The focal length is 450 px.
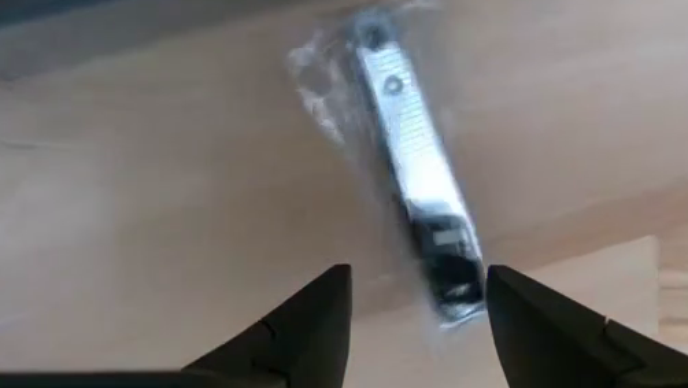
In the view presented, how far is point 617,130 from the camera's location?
0.12 m

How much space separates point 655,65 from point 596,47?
0.02 m

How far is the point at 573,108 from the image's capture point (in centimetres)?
11.6

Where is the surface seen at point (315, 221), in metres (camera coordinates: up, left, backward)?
(-0.007, 0.007, -0.118)

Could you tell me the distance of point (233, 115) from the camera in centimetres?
10.9

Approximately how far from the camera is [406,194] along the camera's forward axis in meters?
0.11

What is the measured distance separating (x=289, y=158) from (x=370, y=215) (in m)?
0.03

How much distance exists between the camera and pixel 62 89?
0.10 metres

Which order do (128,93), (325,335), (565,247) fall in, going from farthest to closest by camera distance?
(565,247) > (128,93) > (325,335)

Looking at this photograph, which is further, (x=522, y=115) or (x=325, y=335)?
(x=522, y=115)

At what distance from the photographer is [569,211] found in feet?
0.41

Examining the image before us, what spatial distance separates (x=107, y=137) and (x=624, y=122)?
0.13 meters

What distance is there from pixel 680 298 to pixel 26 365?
19.4 cm

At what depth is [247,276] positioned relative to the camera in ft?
0.39

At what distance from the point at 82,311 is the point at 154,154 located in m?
0.05

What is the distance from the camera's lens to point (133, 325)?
120 millimetres

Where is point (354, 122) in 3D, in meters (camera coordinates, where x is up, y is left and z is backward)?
(0.018, -0.003, -0.111)

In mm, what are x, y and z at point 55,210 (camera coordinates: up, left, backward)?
(-4, 69, -111)

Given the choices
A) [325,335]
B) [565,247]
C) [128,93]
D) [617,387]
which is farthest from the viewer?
[565,247]

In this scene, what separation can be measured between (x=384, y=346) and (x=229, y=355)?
74mm

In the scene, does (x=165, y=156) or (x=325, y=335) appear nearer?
(x=325, y=335)

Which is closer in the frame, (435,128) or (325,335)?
(325,335)

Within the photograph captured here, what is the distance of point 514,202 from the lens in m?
0.12
